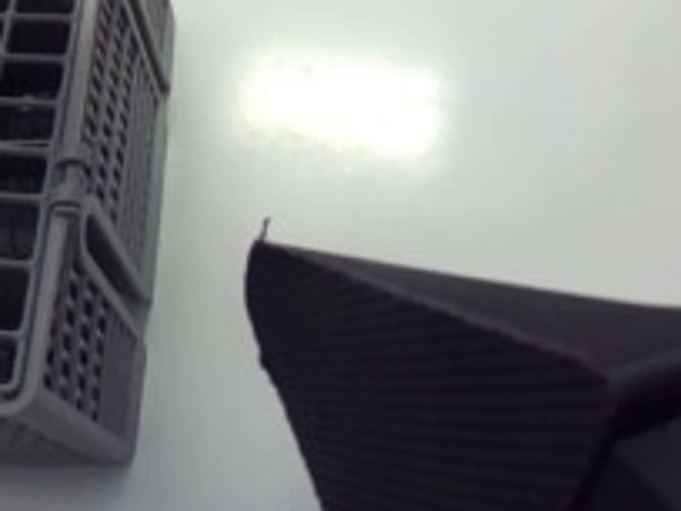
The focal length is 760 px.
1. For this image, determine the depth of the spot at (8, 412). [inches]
6.3 inches, roughly.
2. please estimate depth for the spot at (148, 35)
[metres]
0.274 metres or so.
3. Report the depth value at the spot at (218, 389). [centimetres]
Around 27.6 centimetres.
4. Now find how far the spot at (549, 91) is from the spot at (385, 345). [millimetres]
That's roughly 269 millimetres.
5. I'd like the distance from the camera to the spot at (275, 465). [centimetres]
26.6 centimetres.
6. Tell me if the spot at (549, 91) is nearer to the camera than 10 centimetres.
No.
